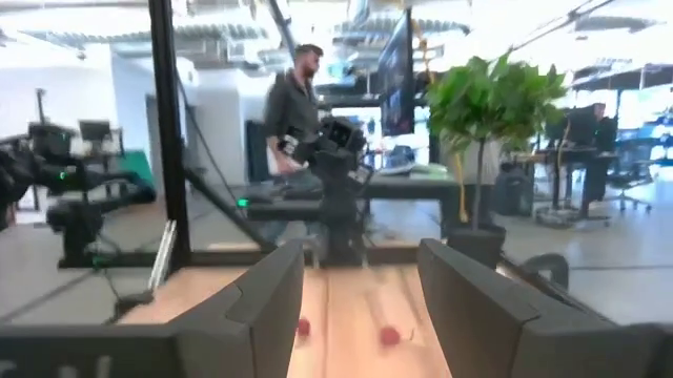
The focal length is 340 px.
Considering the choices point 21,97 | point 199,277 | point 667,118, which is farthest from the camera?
point 21,97

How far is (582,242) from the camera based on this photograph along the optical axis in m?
3.444

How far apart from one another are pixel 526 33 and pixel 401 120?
10.150 feet

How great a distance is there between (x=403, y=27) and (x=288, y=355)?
3.839 feet

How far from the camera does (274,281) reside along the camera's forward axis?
74 mm

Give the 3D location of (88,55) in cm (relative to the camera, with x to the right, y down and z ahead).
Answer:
(-297.5, -166.6, 410.3)

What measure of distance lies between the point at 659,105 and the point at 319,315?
412.5cm

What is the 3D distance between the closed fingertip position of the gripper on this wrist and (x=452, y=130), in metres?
0.559

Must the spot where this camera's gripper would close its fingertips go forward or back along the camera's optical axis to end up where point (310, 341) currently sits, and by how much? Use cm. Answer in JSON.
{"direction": "forward", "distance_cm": 37.0}

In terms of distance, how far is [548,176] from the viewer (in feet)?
11.835

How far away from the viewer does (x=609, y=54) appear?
3.121m

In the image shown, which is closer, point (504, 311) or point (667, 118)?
point (504, 311)

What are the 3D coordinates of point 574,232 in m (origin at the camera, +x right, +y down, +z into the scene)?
(2.592, 0.437, 3.636)

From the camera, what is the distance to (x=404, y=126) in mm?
1066

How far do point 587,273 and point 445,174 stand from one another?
2536 mm

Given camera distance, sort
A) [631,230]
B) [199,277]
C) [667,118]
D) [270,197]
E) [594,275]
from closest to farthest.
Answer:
[199,277] < [270,197] < [594,275] < [667,118] < [631,230]

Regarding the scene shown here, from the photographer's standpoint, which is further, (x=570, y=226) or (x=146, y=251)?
(x=570, y=226)

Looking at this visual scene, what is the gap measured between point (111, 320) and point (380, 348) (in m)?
0.427

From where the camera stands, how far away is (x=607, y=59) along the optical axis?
313.3cm

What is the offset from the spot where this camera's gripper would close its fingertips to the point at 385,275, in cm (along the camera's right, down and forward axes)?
(9.7, 15.6, 60.4)

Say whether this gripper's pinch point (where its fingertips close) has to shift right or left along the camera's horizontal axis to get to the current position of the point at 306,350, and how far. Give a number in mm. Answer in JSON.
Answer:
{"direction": "left", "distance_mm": 47}

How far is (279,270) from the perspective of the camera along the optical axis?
0.264ft

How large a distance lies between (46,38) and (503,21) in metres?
5.130

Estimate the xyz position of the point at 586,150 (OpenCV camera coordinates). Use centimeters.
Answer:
(254.4, -41.7, 340.3)

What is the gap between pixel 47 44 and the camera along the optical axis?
399.4cm

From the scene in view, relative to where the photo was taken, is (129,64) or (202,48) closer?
(129,64)

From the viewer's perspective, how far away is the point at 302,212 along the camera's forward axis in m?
1.142
